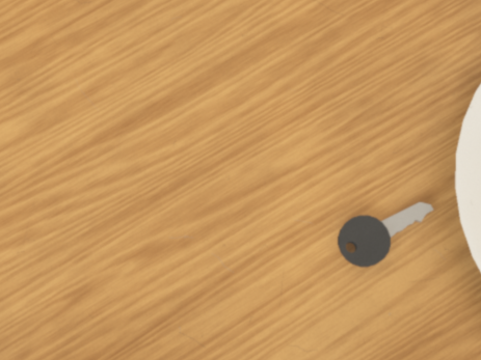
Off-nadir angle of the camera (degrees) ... 15
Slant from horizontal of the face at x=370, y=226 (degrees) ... 0
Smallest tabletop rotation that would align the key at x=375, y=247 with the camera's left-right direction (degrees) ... 44
